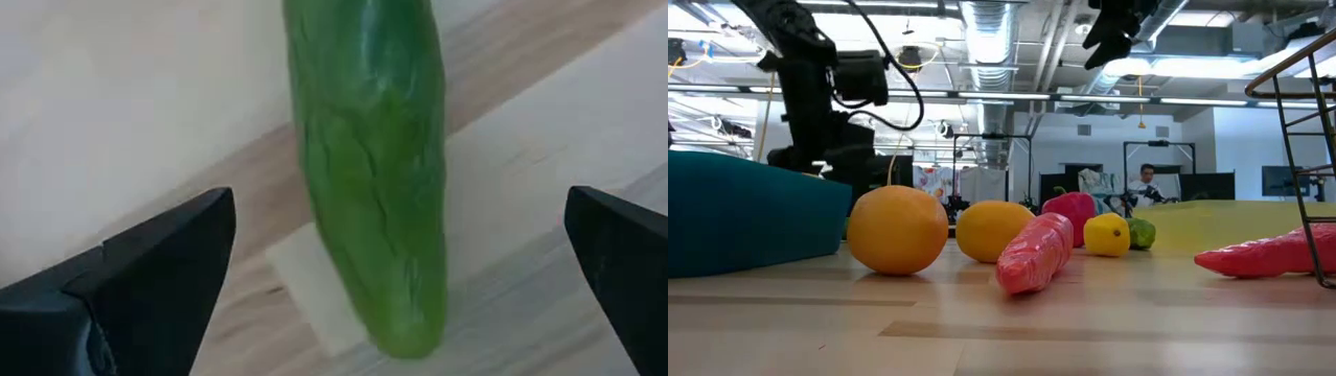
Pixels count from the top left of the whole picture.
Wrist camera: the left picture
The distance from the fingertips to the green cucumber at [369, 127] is 0.024 m.
